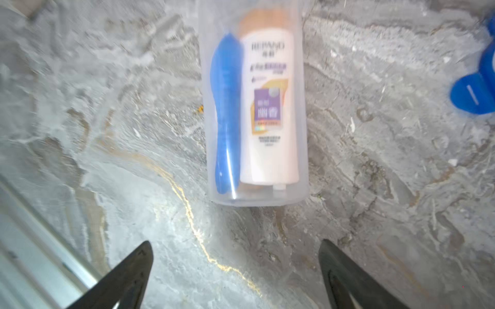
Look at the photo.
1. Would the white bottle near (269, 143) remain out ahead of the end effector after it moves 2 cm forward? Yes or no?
yes
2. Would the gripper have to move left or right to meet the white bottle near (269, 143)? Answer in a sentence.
To line up with the white bottle near (269, 143), the gripper must shift right.
